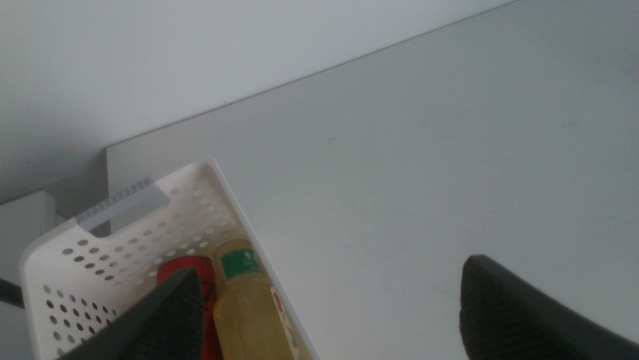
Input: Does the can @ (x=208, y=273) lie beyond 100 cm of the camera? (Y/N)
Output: N
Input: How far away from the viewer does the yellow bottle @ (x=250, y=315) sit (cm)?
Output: 39.5 cm
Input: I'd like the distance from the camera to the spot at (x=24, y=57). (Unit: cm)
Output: 47.5 cm
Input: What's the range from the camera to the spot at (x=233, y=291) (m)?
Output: 0.412 m
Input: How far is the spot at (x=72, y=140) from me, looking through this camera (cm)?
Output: 59.1 cm
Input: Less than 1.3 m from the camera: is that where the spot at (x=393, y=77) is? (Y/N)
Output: Y
